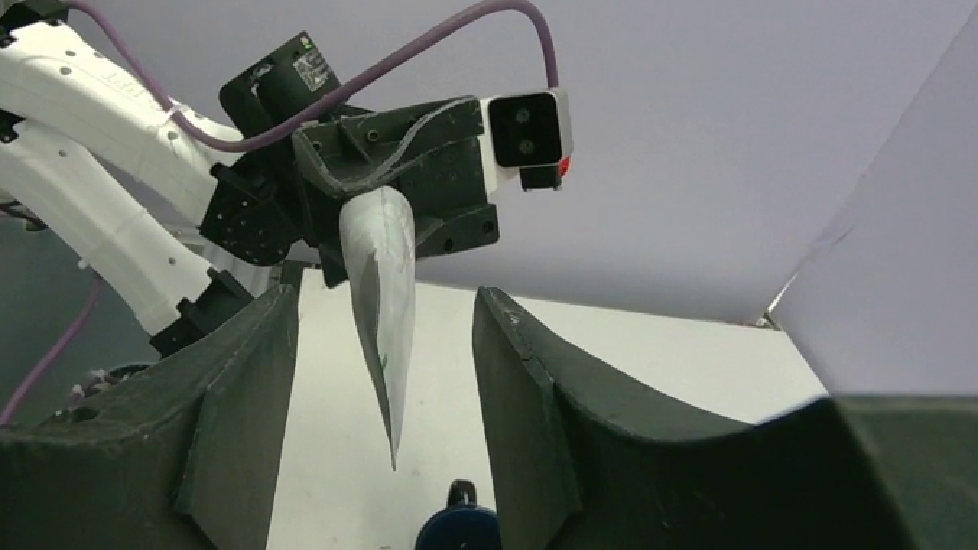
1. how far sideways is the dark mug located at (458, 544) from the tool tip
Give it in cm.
right 5.0
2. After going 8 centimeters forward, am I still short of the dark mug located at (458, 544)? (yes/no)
no
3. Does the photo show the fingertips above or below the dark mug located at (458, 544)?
above
